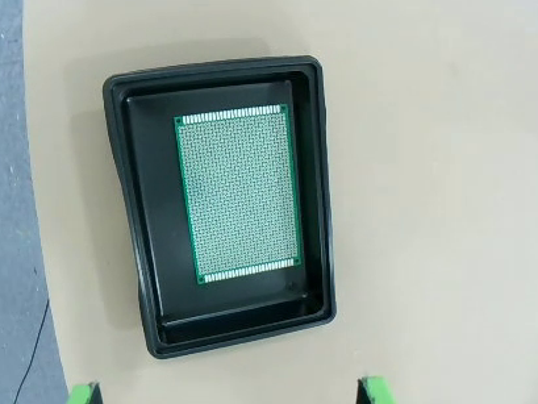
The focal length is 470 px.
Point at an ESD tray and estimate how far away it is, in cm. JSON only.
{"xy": [149, 225], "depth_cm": 32.0}
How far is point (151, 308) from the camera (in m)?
0.310
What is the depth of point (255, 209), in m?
0.335
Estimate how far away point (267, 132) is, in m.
0.323
